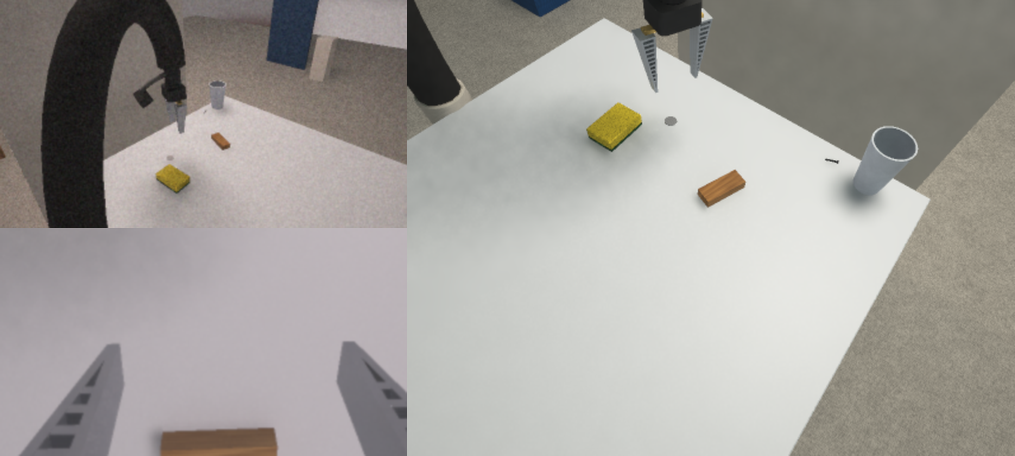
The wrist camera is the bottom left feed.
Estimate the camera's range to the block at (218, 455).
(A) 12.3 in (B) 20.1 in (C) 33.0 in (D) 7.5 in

(A) 12.3 in

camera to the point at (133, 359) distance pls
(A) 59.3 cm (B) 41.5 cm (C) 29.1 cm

(C) 29.1 cm

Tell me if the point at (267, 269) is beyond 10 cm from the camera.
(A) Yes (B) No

(A) Yes

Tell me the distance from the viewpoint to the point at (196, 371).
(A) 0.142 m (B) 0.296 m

(B) 0.296 m

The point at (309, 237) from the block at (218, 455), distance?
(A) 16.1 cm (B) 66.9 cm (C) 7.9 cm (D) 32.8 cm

(A) 16.1 cm

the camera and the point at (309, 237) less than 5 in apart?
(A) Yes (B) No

(B) No

